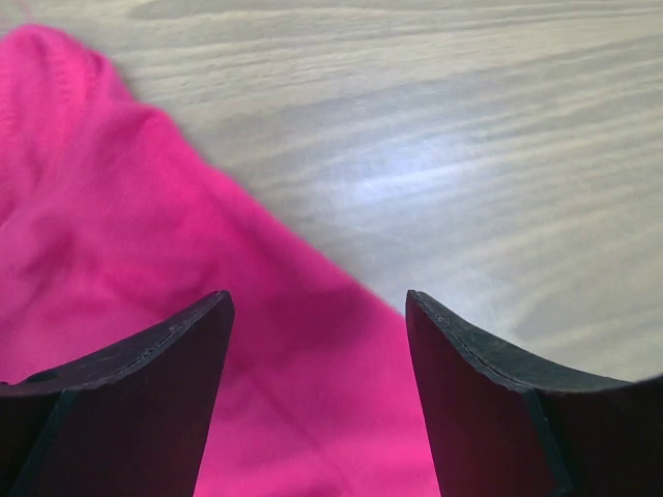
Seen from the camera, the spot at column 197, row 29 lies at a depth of 14.9 cm.
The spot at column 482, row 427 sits 7.5 cm from the camera.
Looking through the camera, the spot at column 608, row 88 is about 19.3 cm away.
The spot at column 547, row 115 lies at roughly 18.8 cm from the camera.
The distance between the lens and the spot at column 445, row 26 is 17.1 cm.
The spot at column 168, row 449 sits 9.3 cm from the camera.
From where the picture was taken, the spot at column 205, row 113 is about 15.4 cm away.
